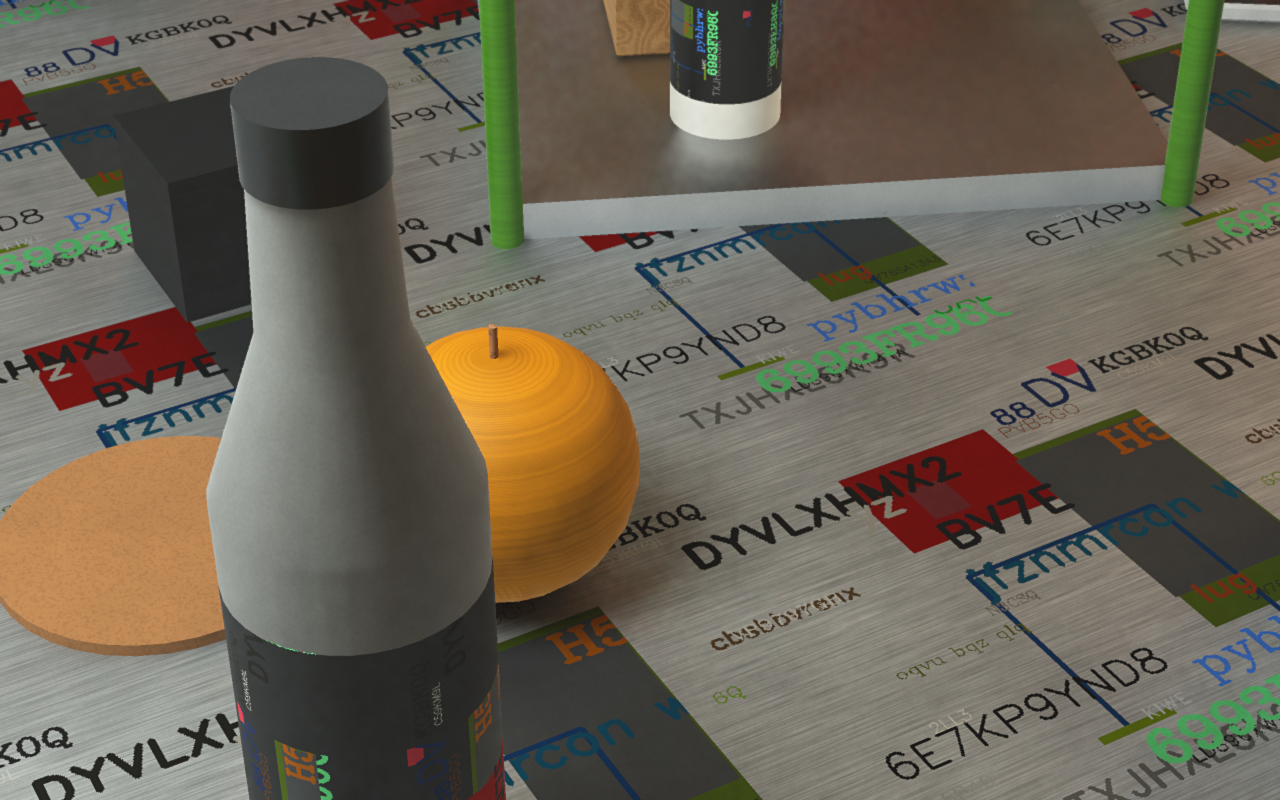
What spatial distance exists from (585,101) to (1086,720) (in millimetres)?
367

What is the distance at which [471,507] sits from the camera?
0.474 meters

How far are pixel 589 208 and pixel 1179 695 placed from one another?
11.89 inches

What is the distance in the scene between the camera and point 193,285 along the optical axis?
30.77 inches

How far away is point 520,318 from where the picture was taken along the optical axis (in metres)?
0.789

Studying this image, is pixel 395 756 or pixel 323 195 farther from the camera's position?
pixel 395 756

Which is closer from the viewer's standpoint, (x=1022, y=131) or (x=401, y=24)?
(x=1022, y=131)

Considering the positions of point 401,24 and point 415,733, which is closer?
point 415,733

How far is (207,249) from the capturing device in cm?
77.7

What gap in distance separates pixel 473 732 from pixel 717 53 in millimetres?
401

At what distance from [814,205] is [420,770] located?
39.1 centimetres

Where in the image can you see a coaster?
[117,551]

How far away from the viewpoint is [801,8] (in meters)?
0.958

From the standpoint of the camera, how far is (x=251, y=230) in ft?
1.443

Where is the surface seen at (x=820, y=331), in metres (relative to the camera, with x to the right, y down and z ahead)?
(0.062, -0.024, 0.782)

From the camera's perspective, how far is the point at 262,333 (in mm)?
451

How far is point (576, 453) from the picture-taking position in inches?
24.56

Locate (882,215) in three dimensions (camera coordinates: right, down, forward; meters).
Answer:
(0.091, -0.069, 0.845)
